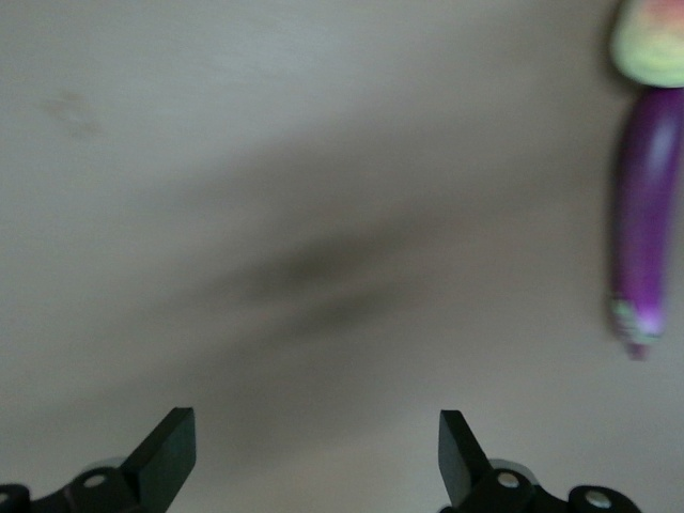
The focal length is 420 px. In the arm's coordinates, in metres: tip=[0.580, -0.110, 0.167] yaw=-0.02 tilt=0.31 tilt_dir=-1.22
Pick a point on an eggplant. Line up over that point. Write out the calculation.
Eggplant: pixel (644, 223)
Spot straight below the gripper: (305, 260)
Offset right in the picture ≈ 0.265 m
Offset up in the picture ≈ 0.023 m
Picture right, in the arm's axes = (cos(yaw), sin(yaw)) = (cos(-0.02), sin(-0.02)) = (1.000, -0.020)
Picture up, in the arm's axes = (-sin(yaw), cos(yaw)) = (0.020, 1.000)
Move = offset right × picture right + offset up × picture up = 0.265 × (1.000, -0.020) + 0.023 × (0.020, 1.000) = (0.265, 0.018) m
New position = tip + move = (0.580, -0.110) + (0.265, 0.018) = (0.845, -0.092) m
Distance to move = √(0.265² + 0.018²) = 0.266 m
Lined up before the move (within 0.02 m)? 0.266 ≥ 0.02, so no
